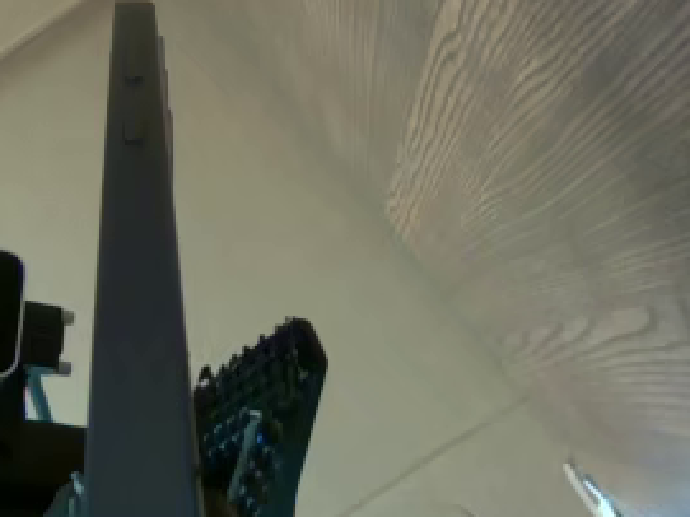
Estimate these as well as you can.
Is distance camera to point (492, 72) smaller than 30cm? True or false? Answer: false
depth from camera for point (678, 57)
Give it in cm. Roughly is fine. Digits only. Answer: 27
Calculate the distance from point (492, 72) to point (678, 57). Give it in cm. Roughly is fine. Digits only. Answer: 13
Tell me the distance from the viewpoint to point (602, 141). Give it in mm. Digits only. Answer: 348
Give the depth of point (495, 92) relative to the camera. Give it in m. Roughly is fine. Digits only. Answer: 0.41
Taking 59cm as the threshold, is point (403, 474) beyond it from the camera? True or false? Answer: true
